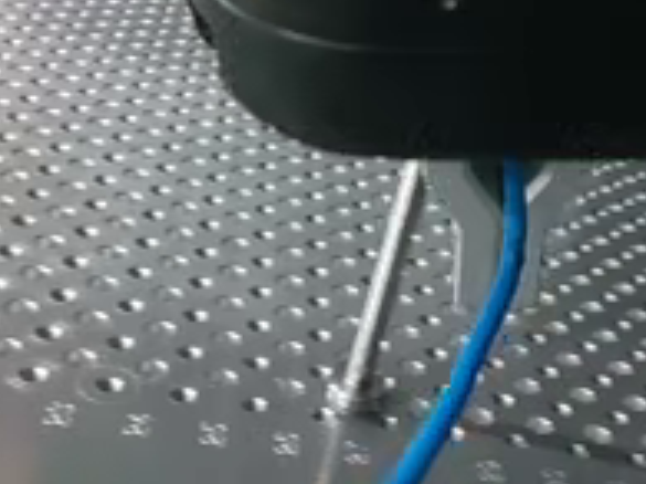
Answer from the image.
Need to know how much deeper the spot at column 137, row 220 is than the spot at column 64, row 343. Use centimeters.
6.9
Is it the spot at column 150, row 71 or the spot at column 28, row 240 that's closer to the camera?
spot at column 28, row 240
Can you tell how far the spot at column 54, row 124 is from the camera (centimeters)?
42.1
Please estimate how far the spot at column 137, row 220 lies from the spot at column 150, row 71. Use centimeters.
14.7
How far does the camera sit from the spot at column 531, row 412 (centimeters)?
31.7
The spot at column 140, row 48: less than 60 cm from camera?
Yes.
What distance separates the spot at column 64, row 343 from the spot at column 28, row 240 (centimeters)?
5.7
